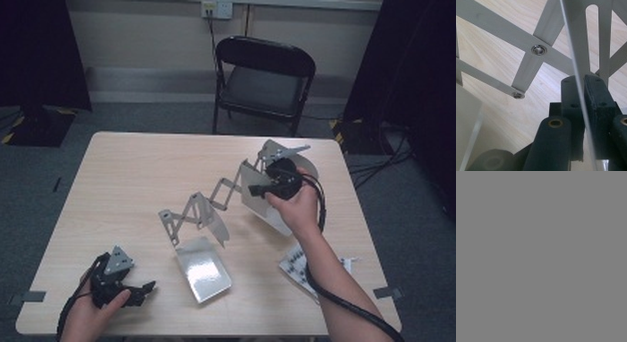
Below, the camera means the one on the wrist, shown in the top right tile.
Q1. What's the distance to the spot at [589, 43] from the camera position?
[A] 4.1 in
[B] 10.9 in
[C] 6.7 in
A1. B

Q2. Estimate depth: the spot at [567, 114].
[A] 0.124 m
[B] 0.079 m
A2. B

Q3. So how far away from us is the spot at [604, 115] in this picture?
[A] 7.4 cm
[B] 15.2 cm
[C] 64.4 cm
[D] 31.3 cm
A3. A

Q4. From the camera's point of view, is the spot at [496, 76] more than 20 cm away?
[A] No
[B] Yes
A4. B

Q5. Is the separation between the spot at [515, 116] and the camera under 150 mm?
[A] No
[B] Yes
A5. A

